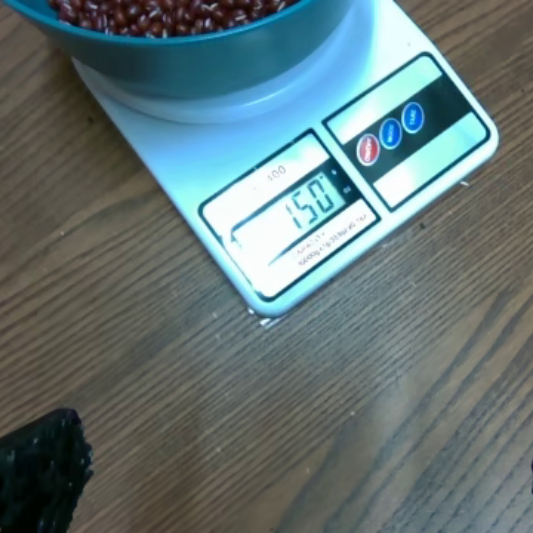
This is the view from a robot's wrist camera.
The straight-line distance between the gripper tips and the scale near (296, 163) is 15.8 cm.
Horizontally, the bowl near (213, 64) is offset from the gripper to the left.
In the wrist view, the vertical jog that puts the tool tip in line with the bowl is 6.2 cm up.
